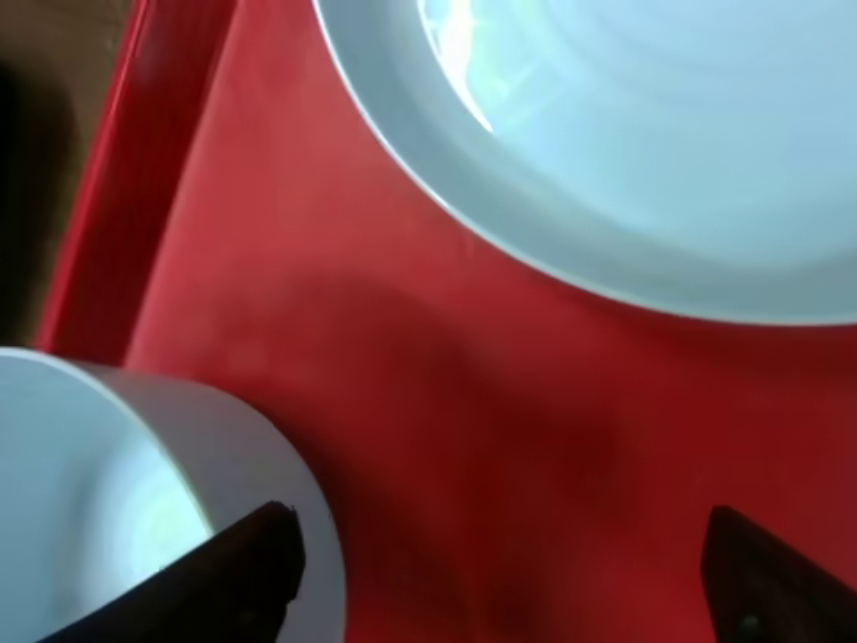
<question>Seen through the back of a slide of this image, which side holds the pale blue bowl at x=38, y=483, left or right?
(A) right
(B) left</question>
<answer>A</answer>
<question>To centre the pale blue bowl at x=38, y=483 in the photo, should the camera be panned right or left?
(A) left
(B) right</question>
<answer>A</answer>
